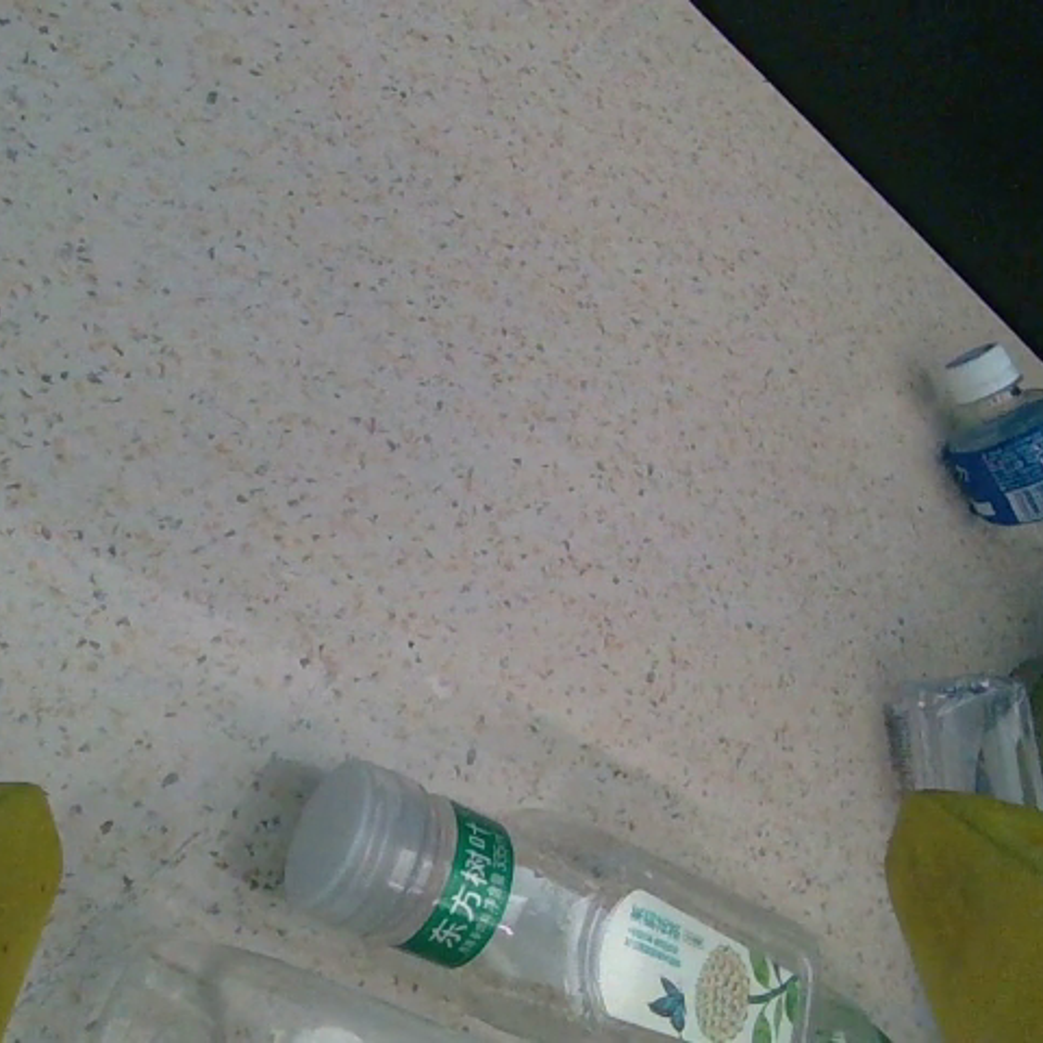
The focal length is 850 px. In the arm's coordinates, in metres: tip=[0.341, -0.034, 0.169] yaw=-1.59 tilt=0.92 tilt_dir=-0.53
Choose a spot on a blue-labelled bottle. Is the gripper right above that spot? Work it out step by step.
Blue-labelled bottle: pixel (1035, 468)
Going straight down, the gripper lands at: (142, 796)
Offset right in the picture ~ 0.406 m
Offset up in the picture ~ 0.158 m
Picture right, in the arm's axes = (cos(yaw), sin(yaw)) = (cos(-1.59), sin(-1.59)) = (-0.019, -1.000)
Picture up, in the arm's axes = (-sin(yaw), cos(yaw)) = (1.000, -0.019)
Move = offset right * picture right + offset up * picture up = 0.406 * (-0.019, -1.000) + 0.158 * (1.000, -0.019) = (0.150, -0.409) m
New position = tip + move = (0.341, -0.034) + (0.150, -0.409) = (0.491, -0.443) m
Length of the move = sqrt(0.150**2 + (-0.409)**2) = 0.436 m
Lined up (within 0.02 m)? 0.436 >= 0.02, so no
